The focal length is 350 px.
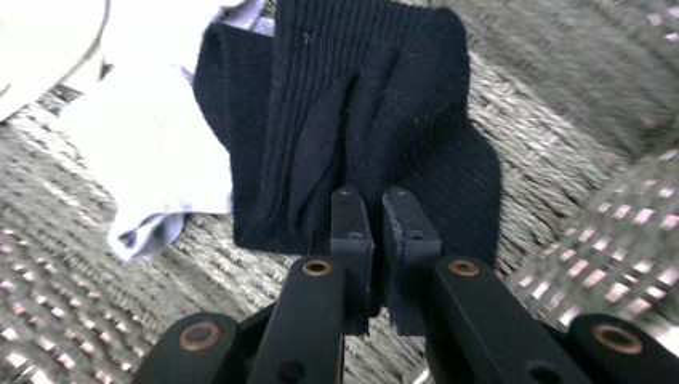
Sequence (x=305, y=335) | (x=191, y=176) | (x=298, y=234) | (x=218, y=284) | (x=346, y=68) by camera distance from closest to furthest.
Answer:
1. (x=305, y=335)
2. (x=346, y=68)
3. (x=298, y=234)
4. (x=191, y=176)
5. (x=218, y=284)

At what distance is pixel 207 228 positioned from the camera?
0.18m

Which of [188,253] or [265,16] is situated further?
[188,253]

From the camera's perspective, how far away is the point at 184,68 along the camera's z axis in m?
0.14

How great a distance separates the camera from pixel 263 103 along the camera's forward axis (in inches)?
4.83

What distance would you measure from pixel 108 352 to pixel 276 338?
0.16 m

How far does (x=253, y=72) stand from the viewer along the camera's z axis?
0.12 m

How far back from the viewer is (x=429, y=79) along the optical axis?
0.11 metres

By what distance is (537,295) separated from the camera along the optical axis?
5.48 inches

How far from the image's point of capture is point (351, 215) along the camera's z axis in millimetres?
88

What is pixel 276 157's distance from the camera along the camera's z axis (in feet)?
0.36

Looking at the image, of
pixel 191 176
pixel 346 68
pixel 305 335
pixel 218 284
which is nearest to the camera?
pixel 305 335

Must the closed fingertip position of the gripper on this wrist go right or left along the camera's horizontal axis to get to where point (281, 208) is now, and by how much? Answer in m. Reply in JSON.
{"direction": "left", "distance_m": 0.029}

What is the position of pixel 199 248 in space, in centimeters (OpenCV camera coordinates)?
(-7.3, 3.0, 18.1)

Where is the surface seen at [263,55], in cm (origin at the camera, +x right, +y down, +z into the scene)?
(-2.2, -4.0, 10.2)

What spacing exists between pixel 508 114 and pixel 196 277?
6.75 inches

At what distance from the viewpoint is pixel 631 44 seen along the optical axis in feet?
0.46

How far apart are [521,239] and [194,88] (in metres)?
0.15

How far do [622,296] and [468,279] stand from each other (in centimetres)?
7.3

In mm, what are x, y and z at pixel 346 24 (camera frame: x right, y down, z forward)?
(2, -49, 103)

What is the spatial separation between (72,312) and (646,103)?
0.28 metres

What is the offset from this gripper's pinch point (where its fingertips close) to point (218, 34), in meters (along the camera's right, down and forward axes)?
(-0.048, -0.058, 0.001)

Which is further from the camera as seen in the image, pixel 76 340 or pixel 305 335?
pixel 76 340

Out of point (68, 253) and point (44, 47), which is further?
point (68, 253)

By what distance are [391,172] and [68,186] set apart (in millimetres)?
177

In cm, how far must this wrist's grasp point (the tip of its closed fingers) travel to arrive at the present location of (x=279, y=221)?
3.4

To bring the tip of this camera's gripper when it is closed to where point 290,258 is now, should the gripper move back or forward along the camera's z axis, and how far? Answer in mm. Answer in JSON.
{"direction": "forward", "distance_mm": 61}
